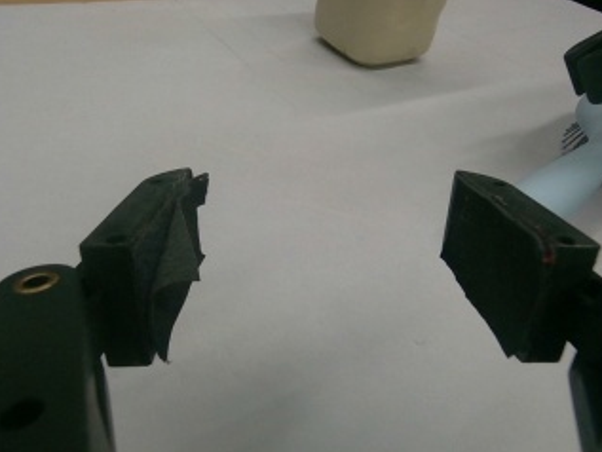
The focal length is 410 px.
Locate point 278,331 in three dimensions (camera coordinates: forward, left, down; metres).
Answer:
(0.146, 0.008, 0.037)

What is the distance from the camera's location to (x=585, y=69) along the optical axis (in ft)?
0.594

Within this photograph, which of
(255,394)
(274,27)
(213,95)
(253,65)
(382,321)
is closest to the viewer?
(255,394)

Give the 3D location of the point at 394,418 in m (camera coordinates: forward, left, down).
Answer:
(0.129, -0.029, 0.061)

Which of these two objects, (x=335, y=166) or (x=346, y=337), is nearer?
(x=346, y=337)

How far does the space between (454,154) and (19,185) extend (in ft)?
0.750

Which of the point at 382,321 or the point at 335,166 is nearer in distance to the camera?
the point at 382,321

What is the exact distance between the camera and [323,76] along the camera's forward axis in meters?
0.302

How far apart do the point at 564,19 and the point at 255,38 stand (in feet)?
1.319

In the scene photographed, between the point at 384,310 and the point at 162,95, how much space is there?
0.189m

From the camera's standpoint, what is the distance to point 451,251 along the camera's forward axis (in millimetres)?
104

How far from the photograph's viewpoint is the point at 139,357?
3.17 inches

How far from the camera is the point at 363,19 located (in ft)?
0.965

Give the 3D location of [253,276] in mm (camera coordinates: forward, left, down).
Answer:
(162, 19, 20)

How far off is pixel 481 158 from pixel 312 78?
13.0cm

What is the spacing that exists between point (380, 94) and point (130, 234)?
0.253m

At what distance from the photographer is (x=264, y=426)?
0.401ft

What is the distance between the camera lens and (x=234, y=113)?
25.0 centimetres

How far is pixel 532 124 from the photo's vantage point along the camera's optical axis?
29.0 cm

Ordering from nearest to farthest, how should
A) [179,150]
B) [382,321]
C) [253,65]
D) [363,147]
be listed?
[382,321] < [179,150] < [363,147] < [253,65]

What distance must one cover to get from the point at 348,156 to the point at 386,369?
12.7 cm

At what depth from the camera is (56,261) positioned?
15.5 centimetres
